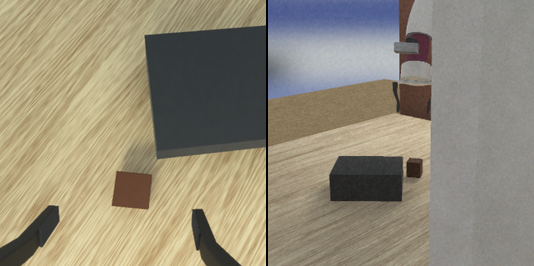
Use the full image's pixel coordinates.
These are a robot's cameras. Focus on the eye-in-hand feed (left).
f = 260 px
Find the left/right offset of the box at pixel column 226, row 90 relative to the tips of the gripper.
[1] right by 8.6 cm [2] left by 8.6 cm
[1] right by 8.6 cm
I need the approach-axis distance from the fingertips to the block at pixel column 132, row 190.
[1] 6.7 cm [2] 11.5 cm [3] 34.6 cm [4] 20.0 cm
[2] 11.5 cm
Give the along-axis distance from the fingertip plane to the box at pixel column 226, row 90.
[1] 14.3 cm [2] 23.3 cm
[1] 14.3 cm
